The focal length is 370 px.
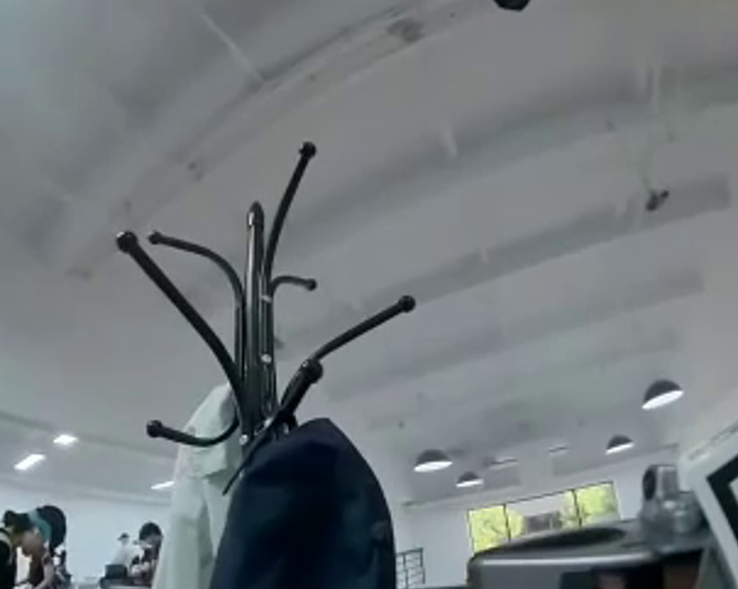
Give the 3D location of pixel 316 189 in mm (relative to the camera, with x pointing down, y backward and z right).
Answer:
(-763, -2734, -360)

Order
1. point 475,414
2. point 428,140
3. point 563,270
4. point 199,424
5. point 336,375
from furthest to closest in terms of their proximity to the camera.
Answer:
point 475,414
point 336,375
point 563,270
point 428,140
point 199,424

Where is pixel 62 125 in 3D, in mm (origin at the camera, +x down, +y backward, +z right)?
(-1139, -1794, -1702)

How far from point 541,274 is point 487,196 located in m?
1.23

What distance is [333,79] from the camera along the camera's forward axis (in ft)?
6.90

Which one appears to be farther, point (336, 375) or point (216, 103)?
point (336, 375)

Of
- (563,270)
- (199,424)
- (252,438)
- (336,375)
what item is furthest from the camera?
(336,375)

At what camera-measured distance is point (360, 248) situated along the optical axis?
324.7 centimetres

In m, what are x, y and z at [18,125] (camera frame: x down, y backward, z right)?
(-1.187, -1.670, -1.950)

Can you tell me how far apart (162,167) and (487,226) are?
8.299ft

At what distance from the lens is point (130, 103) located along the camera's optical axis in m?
1.87

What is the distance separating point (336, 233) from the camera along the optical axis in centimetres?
308.9

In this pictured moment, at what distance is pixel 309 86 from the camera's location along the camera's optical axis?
6.897 feet

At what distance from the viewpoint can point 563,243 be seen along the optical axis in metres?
3.54

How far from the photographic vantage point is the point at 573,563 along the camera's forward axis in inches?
5.58

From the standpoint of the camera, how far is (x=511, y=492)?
17.217 ft

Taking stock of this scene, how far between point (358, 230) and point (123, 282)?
1989mm

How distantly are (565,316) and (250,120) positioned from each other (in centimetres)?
395.4

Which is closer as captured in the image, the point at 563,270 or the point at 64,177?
the point at 64,177

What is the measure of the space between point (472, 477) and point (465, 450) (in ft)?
1.48

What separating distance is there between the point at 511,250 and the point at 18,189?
3957 millimetres

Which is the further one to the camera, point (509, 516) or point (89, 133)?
point (509, 516)

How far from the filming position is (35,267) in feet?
7.74
